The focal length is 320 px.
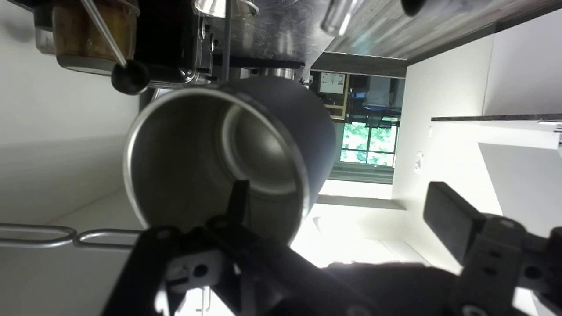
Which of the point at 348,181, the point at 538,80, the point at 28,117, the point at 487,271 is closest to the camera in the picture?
the point at 487,271

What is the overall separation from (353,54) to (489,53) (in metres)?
1.707

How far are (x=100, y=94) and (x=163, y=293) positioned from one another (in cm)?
88.0

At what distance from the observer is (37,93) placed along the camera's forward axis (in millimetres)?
600

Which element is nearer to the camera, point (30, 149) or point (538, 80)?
point (30, 149)

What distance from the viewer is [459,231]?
0.132 meters

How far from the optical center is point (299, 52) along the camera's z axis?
1086 millimetres

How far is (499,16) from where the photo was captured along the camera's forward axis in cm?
267.8

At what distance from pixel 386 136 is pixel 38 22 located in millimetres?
4870

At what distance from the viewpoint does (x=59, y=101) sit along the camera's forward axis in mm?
668

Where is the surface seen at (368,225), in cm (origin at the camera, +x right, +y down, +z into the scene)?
(118.5, 90.4, 439.1)

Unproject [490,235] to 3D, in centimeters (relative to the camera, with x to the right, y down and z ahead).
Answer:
(7.3, 2.6, 11.2)

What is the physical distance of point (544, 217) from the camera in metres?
2.360

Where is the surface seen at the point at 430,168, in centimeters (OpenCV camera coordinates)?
(168.1, 9.9, 363.0)

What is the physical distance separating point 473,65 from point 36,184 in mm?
3567

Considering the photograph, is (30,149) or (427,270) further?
(30,149)

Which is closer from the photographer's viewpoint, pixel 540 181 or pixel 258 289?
pixel 258 289

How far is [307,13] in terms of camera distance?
0.709 meters

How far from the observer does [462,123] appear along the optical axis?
3.037 meters

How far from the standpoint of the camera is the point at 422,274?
95mm

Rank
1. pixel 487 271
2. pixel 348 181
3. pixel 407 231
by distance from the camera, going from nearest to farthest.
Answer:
1. pixel 487 271
2. pixel 407 231
3. pixel 348 181

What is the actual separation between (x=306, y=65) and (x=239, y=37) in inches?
16.15

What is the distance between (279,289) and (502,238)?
8.2cm
